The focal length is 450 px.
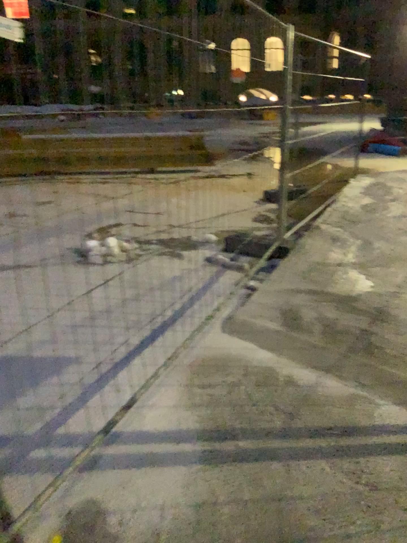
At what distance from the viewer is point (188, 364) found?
254cm

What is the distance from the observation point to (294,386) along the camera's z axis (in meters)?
2.33

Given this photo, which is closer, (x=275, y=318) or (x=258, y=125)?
(x=275, y=318)

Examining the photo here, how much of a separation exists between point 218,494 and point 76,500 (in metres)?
0.53

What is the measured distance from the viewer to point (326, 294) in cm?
327

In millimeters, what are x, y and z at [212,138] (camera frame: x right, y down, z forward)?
(53, -723, 2555)

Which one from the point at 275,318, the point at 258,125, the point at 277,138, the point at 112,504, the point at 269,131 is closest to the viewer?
the point at 112,504

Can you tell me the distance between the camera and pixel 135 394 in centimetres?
227

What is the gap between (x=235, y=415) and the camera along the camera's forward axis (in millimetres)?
2125

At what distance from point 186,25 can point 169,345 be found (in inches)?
68.1

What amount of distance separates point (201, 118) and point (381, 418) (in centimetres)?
172

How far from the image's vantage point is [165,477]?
1.77 meters

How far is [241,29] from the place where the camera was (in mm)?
2807

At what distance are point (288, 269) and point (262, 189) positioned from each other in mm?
702

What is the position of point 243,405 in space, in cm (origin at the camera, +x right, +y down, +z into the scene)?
(20, 68, 219)

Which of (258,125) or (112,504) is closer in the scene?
(112,504)

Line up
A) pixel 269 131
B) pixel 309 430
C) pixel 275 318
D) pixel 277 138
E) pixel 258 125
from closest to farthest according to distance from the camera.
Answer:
pixel 309 430 → pixel 275 318 → pixel 258 125 → pixel 269 131 → pixel 277 138

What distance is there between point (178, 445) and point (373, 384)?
1067mm

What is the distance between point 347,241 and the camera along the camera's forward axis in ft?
14.0

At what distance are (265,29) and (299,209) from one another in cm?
209

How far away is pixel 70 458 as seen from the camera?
185 centimetres

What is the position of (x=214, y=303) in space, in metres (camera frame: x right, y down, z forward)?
(0.08, 0.27, 3.24)

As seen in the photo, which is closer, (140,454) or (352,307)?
(140,454)
